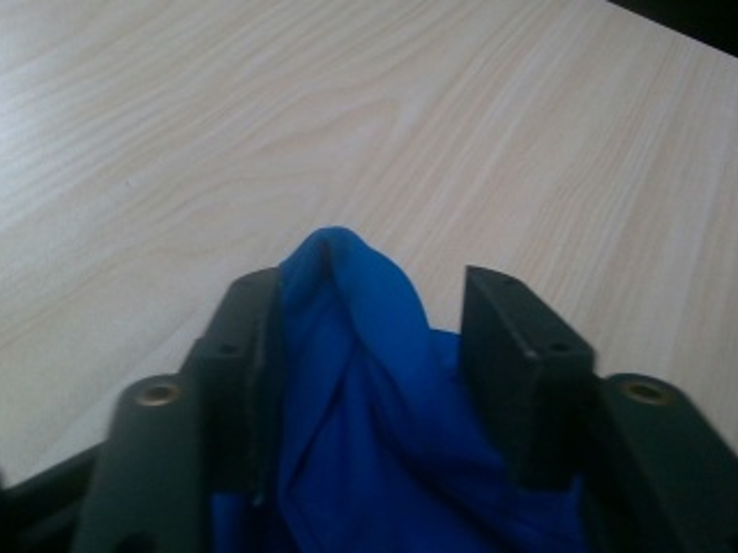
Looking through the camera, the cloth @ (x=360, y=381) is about 12.0 cm away.
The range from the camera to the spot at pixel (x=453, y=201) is 18.6 cm.
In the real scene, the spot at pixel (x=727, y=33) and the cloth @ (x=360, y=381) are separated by 35.6 cm, point to point.
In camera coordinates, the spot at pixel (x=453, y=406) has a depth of 10.7 cm.
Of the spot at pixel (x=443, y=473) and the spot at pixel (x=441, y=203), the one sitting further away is the spot at pixel (x=441, y=203).
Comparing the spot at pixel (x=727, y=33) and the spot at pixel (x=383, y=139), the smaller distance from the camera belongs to the spot at pixel (x=383, y=139).
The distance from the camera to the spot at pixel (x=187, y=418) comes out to 6.1 cm.
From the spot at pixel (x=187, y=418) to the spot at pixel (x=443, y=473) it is 6.2 cm.
